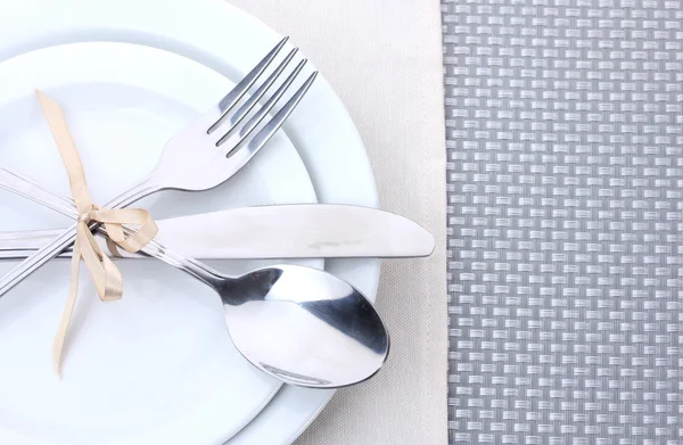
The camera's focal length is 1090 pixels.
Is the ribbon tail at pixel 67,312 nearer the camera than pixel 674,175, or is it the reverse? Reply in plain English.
the ribbon tail at pixel 67,312
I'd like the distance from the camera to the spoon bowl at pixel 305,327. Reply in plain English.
Around 16.2 inches.
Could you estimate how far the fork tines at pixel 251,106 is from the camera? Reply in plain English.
About 16.2 inches.
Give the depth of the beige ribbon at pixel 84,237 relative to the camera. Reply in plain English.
I'd say 15.8 inches.
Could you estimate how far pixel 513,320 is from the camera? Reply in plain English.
17.9 inches.
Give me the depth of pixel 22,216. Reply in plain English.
It's 16.4 inches away.
